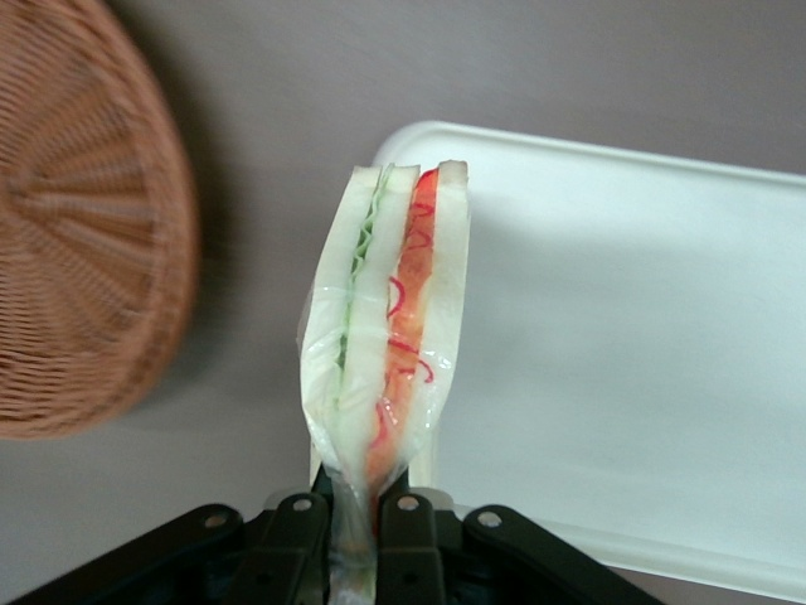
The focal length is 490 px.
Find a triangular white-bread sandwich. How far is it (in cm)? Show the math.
Pixel: (379, 347)
Edge pixels: (308, 316), (458, 337)
Apparent size = sqrt((458 - 308)^2 + (337 - 316)^2) = 151 px
Physical size ≈ 4.7 cm
Depth = focal length * physical size / apparent size = 490 * 4.7 / 151 = 15.3 cm
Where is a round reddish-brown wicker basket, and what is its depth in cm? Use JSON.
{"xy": [98, 246], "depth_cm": 29.6}
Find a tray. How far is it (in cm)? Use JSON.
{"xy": [625, 409], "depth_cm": 30.5}
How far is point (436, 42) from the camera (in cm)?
25.3
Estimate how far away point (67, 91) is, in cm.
26.7
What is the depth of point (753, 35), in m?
0.24
